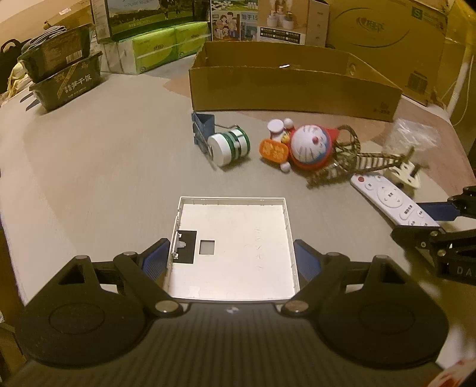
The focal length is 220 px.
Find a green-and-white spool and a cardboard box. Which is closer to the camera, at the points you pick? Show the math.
Green-and-white spool: at (230, 145), depth ≈ 20.5 cm
Cardboard box: at (233, 76), depth ≈ 26.0 cm
Depths: 20.5 < 26.0
Closer: green-and-white spool
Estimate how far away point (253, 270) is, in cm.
14.3
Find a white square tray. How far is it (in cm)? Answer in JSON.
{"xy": [252, 265], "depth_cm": 14.6}
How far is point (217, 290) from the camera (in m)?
0.14
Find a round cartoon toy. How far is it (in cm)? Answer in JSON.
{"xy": [308, 145], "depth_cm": 18.9}
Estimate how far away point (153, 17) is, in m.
0.43
